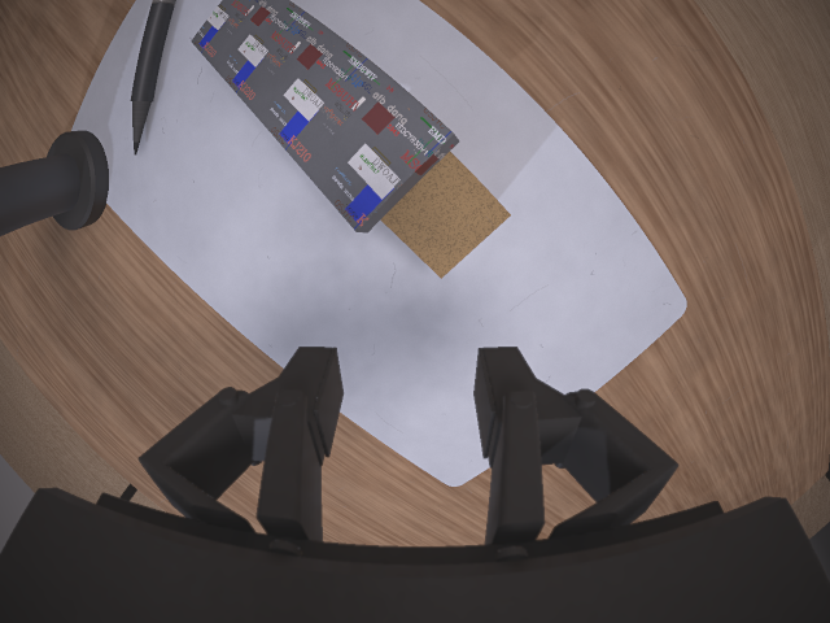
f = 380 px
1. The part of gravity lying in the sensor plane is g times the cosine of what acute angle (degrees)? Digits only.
66
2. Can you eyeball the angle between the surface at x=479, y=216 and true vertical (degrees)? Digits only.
90
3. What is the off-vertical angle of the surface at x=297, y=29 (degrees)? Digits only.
71
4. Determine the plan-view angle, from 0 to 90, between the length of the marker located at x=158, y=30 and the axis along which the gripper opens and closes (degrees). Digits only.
76
